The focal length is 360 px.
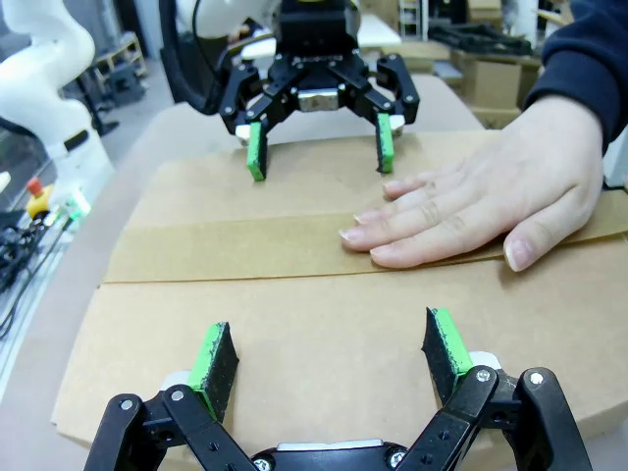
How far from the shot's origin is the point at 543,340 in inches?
5.14

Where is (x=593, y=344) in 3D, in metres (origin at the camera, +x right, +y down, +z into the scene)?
(0.125, 0.046, 0.122)

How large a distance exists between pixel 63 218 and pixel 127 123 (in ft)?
9.133

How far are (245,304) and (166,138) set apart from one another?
51.2cm

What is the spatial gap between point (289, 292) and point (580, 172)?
0.171 metres

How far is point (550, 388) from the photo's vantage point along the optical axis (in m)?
0.076

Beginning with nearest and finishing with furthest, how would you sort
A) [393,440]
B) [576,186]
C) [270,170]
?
[393,440] < [576,186] < [270,170]

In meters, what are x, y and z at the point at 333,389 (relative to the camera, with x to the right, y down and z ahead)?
(0.007, 0.057, 0.132)

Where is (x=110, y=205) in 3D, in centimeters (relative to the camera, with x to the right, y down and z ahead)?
(-28.8, -5.2, 44.7)

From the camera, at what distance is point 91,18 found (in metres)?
3.160

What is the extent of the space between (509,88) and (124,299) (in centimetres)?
201.9

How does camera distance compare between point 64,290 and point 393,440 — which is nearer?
point 393,440

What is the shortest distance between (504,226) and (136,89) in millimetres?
4055

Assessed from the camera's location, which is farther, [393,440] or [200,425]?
[393,440]

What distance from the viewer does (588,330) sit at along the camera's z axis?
128 mm

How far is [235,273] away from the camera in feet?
0.593

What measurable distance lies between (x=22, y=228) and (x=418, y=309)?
88.8cm

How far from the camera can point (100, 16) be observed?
3.320 m

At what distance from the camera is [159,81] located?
370.3cm

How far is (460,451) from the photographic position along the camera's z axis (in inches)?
2.71

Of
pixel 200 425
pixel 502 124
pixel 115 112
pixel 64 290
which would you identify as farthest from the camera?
pixel 115 112

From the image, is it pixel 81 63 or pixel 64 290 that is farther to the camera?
pixel 81 63

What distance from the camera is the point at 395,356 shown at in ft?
0.456
